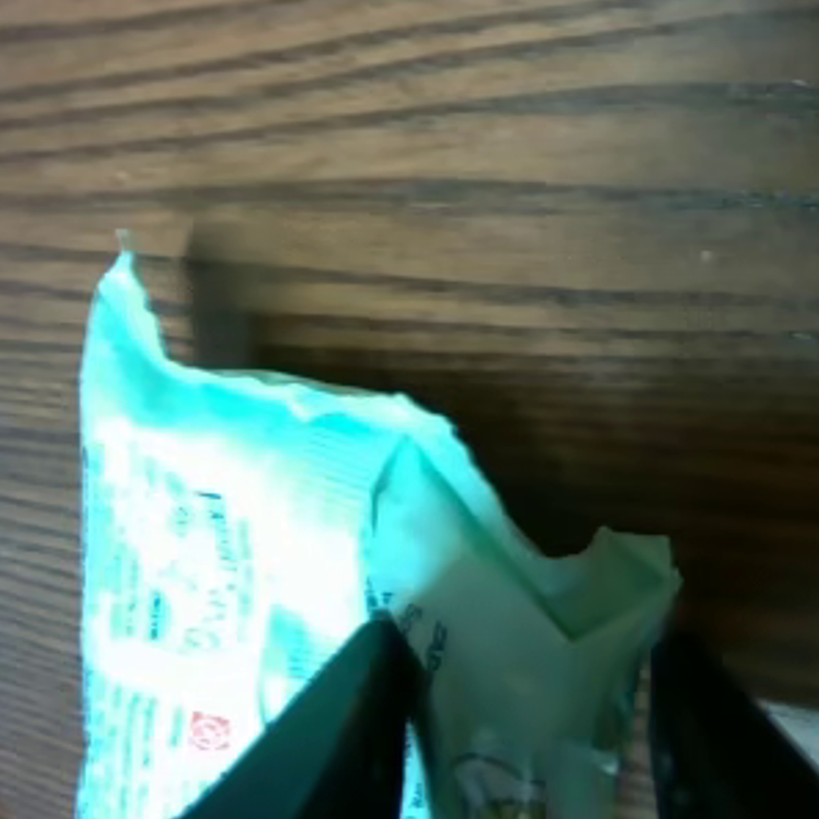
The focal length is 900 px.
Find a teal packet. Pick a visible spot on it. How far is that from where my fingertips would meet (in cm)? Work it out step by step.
Where the fingertips would meet: at (537, 674), depth ≈ 9.5 cm
Teal packet: at (290, 500), depth ≈ 9.1 cm
Ahead = object depth − fingertip depth = 9.1 − 9.5 = -0.4 cm
Right of the fingertips ≈ -2.5 cm
Down from the fingertips ≈ -1.9 cm
Distance = √(ahead² + right² + down²) = √((-0.4)² + (-2.5)² + (-1.9)²) = 3.2 cm
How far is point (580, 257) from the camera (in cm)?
9.2
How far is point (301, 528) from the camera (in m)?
0.091
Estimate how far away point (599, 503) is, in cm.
9.9
